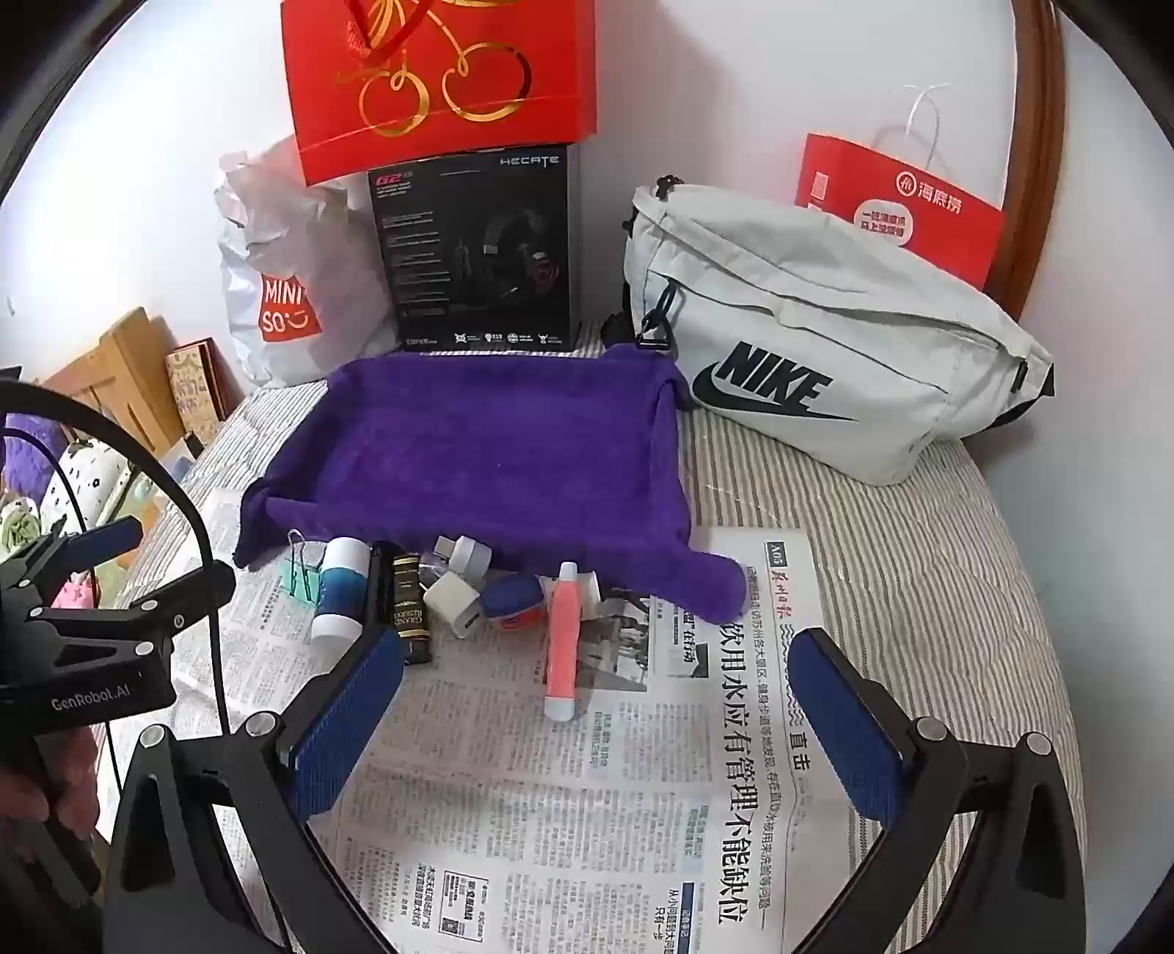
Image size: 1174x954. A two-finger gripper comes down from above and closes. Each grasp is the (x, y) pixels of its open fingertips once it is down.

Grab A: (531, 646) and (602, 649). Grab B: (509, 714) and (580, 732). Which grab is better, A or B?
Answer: A

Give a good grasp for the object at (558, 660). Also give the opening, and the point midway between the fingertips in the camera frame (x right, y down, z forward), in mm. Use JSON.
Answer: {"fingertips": [[531, 641], [598, 655]], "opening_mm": 40, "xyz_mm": [-18, 86, 249]}

